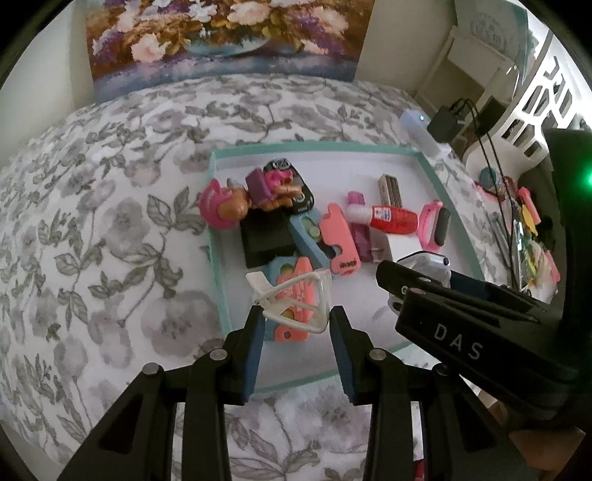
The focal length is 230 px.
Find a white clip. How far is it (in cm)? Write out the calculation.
Pixel: (266, 294)
Opposite edges: (253, 303), (330, 300)
Size in pixels = sqrt((330 - 253)^2 + (303 - 300)^2) = 77 px
Actual size: about 4.6 cm
Depth = focal length * actual size / size in pixels = 230 * 4.6 / 77 = 13.7 cm
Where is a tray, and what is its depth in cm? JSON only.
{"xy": [333, 169], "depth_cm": 26.3}
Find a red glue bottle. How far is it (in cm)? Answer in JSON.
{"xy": [389, 219], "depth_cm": 20.6}
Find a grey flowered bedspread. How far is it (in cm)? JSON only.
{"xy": [107, 286], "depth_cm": 16.9}
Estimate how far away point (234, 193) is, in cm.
16.2
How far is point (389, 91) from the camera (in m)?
0.422
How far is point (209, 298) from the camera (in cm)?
18.7
